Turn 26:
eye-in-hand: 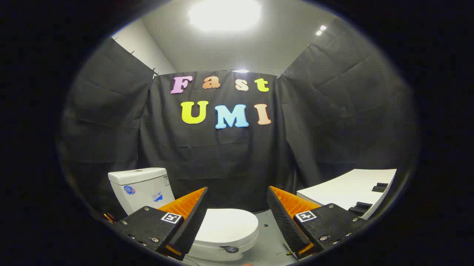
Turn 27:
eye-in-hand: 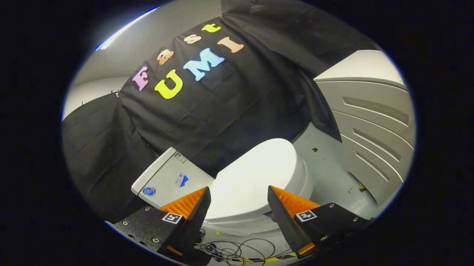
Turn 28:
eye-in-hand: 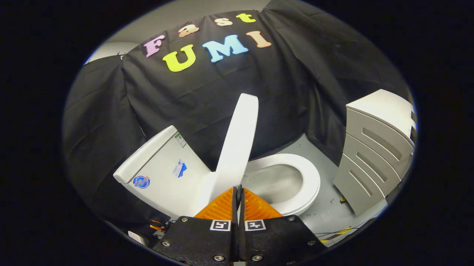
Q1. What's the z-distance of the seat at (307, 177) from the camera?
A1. 0.34 m

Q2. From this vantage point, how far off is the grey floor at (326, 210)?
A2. 0.46 m

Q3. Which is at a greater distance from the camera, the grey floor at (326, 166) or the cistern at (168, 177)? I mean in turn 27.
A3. the grey floor

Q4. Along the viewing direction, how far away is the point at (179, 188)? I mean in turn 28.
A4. 0.34 m

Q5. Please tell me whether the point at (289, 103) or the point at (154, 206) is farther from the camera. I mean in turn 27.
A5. the point at (289, 103)

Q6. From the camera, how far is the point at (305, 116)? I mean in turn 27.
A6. 1.12 m

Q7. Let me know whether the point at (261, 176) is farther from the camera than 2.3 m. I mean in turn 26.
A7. no

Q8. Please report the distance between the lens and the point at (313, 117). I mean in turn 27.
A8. 1.02 m

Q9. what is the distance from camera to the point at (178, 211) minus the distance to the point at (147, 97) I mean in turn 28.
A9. -0.56 m

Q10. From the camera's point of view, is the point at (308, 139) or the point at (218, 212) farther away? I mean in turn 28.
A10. the point at (308, 139)

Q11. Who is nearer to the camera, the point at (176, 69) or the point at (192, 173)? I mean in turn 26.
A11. the point at (192, 173)

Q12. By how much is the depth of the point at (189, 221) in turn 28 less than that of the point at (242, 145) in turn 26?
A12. 1.21 m

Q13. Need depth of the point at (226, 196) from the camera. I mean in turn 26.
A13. 1.10 m

